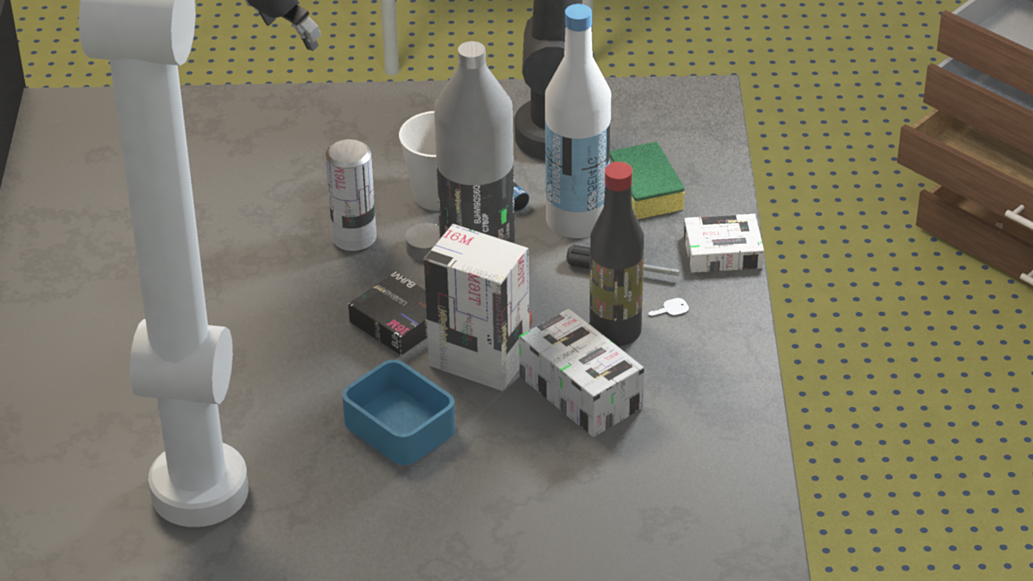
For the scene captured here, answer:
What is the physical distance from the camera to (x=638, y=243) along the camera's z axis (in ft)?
8.757

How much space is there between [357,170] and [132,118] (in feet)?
1.959

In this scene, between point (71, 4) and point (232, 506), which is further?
point (71, 4)

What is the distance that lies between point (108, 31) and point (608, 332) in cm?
79.6

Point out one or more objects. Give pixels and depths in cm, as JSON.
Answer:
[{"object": "tray", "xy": [398, 411], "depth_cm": 267.1}, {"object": "bottle", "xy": [576, 133], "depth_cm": 279.6}]

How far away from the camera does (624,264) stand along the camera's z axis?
8.771 feet

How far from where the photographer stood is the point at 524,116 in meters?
3.025

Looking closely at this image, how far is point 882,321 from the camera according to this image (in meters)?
4.176

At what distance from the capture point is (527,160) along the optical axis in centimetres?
301.5

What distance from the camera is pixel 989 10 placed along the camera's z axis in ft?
13.623

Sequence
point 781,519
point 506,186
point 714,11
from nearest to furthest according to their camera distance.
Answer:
point 781,519, point 506,186, point 714,11

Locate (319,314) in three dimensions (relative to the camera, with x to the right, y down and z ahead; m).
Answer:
(-0.228, 0.028, 2.800)

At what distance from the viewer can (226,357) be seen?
246.4 cm

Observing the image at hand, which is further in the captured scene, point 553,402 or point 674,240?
point 674,240

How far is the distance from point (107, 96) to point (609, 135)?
706mm

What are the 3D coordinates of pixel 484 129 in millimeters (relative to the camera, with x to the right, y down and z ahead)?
(-36, -179, 2680)

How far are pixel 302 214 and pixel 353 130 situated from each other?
0.578 feet

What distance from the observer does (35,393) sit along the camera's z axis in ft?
8.876
